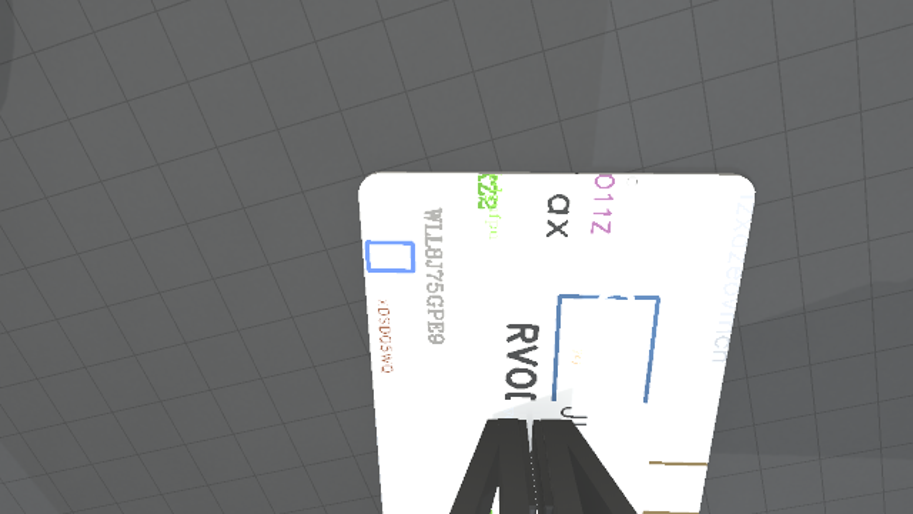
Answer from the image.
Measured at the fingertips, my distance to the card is 0.021 m.
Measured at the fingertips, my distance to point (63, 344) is 0.076 m.
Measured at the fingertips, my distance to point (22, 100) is 0.089 m.
